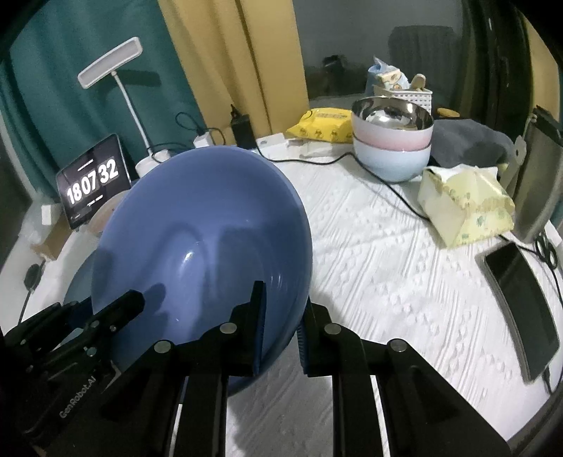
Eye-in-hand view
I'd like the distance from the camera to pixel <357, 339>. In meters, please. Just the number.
0.068
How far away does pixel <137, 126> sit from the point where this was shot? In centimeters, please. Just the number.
38.1
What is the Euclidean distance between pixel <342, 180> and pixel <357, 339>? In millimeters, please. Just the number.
276
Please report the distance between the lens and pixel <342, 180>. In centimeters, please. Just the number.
31.1
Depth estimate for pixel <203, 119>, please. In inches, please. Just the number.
17.3
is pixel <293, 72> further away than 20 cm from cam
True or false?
True.
